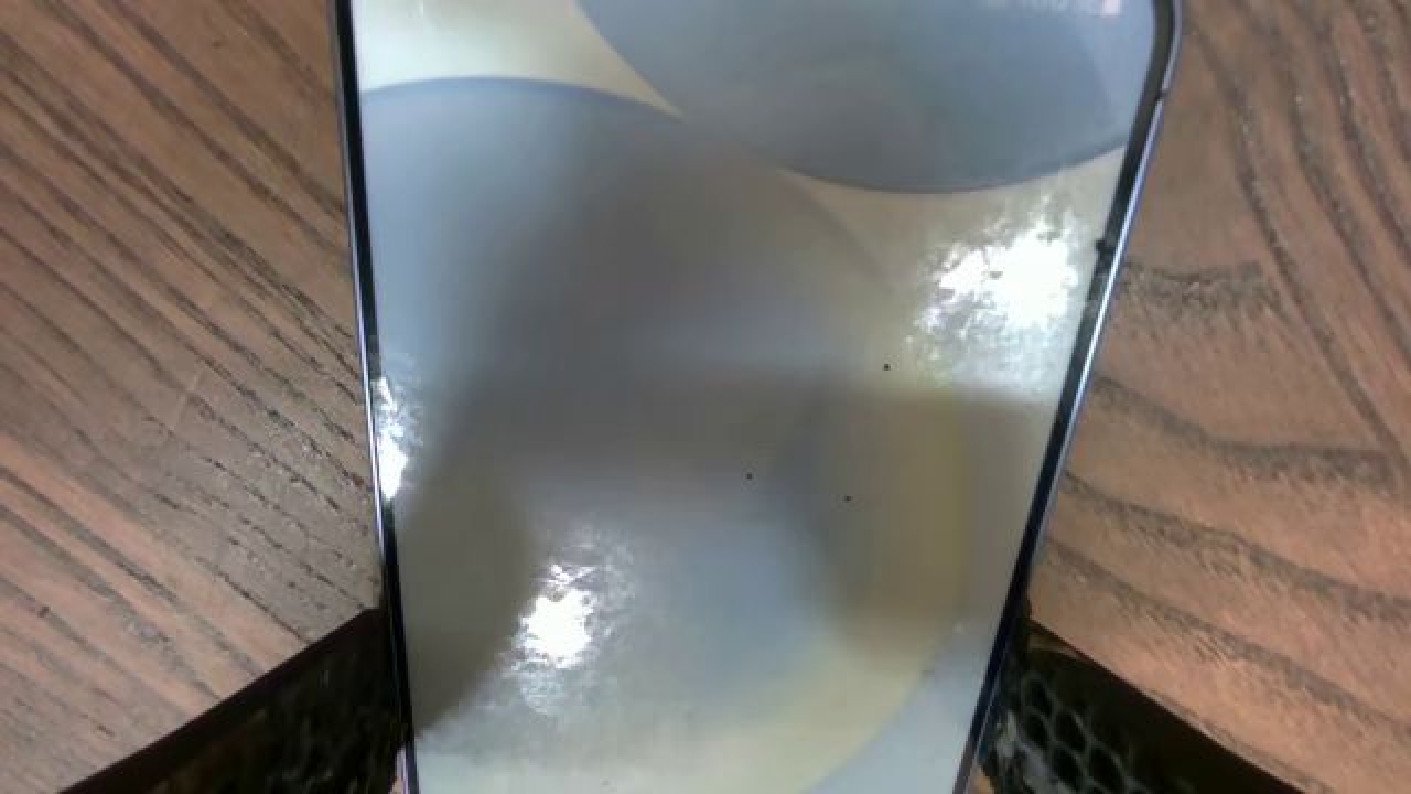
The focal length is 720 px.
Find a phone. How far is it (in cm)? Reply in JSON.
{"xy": [741, 219], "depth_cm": 7.7}
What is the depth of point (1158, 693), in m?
0.101
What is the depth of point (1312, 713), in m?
0.103
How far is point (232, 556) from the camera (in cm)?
9.5
